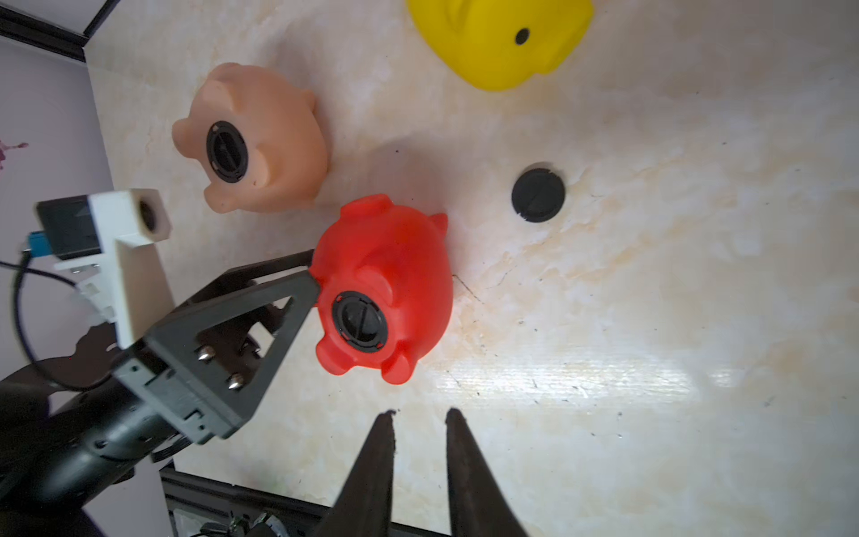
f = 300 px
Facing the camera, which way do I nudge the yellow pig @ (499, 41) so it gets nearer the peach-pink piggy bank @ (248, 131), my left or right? right
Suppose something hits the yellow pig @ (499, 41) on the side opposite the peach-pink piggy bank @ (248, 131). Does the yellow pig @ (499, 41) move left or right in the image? left
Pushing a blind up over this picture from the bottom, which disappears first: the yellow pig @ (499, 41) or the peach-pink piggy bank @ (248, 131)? the peach-pink piggy bank
